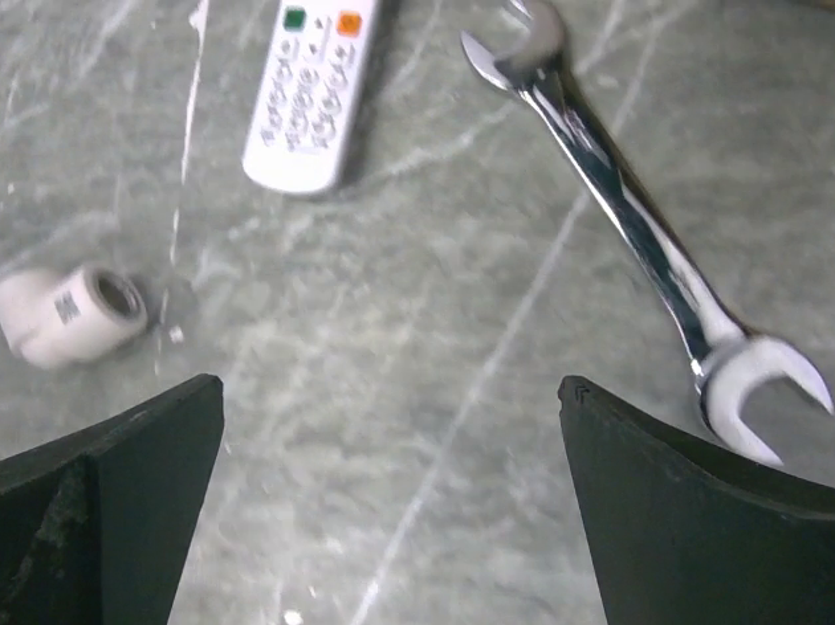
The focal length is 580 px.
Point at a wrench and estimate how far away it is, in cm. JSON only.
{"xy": [740, 356], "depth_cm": 22.6}
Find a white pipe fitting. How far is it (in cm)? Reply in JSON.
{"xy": [73, 317], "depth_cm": 24.8}
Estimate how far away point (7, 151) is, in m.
0.305
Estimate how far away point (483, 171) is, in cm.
25.8
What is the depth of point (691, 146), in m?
0.242
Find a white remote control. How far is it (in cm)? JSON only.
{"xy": [298, 135], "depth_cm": 25.1}
